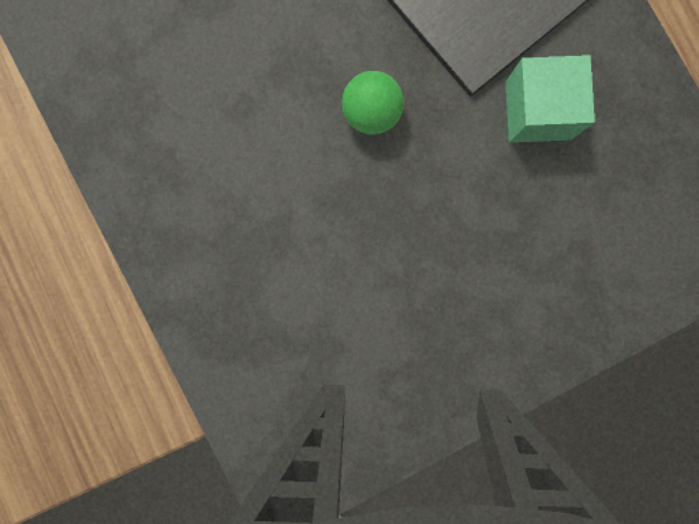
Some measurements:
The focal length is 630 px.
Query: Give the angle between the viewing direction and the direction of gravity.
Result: 4 degrees
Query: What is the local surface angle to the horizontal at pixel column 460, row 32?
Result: 0 degrees
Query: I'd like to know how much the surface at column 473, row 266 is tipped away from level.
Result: 0 degrees
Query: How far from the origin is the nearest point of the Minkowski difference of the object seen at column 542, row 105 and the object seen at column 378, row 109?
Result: 7.7 cm
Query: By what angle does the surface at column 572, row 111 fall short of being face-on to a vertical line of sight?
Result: 0 degrees
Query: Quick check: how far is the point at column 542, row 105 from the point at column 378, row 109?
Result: 10.7 cm
